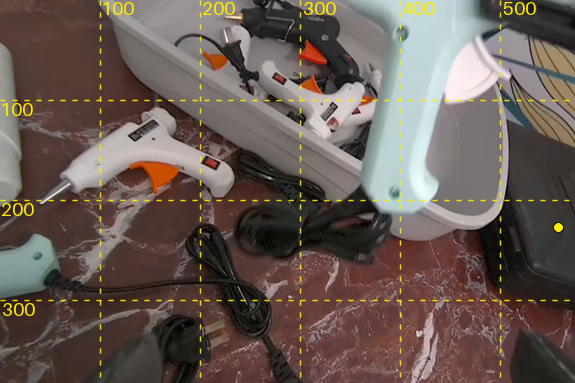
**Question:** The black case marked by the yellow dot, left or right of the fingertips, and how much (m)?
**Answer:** Right 0.265 metres

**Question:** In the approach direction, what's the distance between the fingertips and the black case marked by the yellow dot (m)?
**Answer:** 0.287 metres

